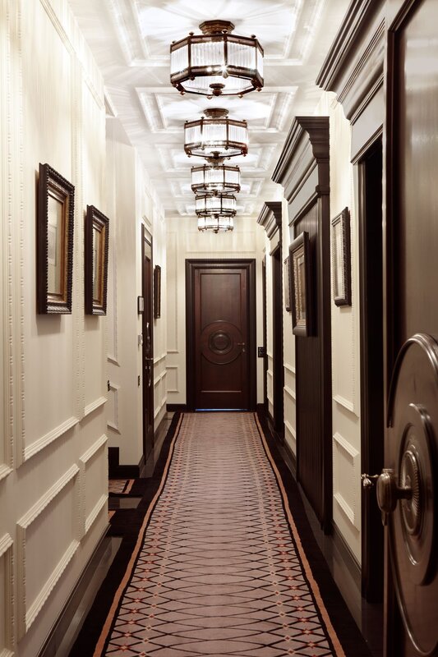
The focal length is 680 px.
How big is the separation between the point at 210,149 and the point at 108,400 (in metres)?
2.51

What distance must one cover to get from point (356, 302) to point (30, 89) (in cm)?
190

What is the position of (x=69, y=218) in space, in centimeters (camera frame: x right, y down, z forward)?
(-69, -51, 315)

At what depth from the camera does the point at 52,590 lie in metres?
2.84

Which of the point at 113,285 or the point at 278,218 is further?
the point at 278,218

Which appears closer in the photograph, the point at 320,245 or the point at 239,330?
the point at 320,245

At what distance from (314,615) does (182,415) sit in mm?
7145

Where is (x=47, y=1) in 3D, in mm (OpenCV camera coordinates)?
(-736, -1403, 2914)

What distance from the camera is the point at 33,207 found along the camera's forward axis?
2646 millimetres

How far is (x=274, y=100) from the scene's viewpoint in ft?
16.9

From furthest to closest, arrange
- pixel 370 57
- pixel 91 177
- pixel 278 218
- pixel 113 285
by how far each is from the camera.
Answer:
pixel 278 218 → pixel 113 285 → pixel 91 177 → pixel 370 57

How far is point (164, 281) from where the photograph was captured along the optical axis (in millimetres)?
10156

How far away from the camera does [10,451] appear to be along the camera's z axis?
89.7 inches

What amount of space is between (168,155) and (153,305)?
195 centimetres

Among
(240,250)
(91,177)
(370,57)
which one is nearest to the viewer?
(370,57)

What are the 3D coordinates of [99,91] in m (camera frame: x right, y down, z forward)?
(-0.75, -1.48, 4.26)

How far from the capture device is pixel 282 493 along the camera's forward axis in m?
5.65

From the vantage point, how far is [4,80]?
2.22m

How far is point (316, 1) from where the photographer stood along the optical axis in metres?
3.55

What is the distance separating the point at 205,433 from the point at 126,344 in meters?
2.79

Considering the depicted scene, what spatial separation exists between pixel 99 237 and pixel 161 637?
2261mm

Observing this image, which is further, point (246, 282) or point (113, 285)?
point (246, 282)

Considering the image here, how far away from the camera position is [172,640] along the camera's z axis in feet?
9.80
